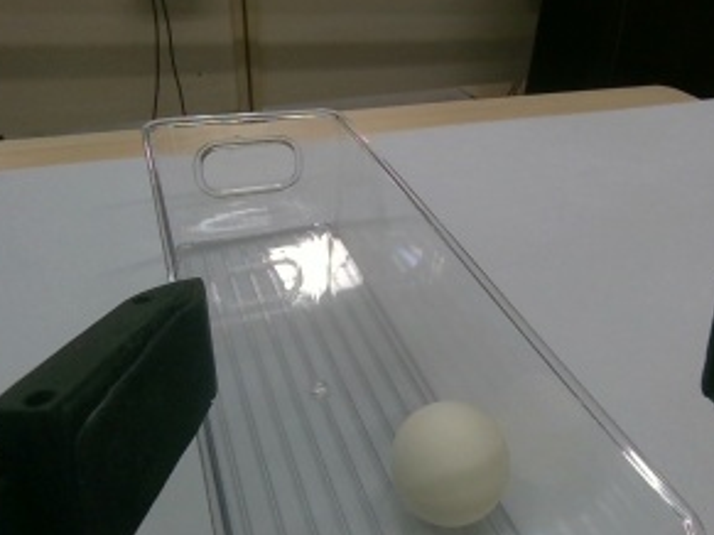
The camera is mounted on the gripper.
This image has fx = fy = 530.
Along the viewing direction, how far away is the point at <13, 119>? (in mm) 1354 millimeters.
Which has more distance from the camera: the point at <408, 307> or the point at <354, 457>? The point at <408, 307>, I'd say.
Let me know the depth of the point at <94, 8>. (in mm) About 1279 millimeters from the camera.
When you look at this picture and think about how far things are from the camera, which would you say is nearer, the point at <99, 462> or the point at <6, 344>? It's the point at <99, 462>.
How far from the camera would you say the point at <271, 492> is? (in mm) 200 millimeters or so.
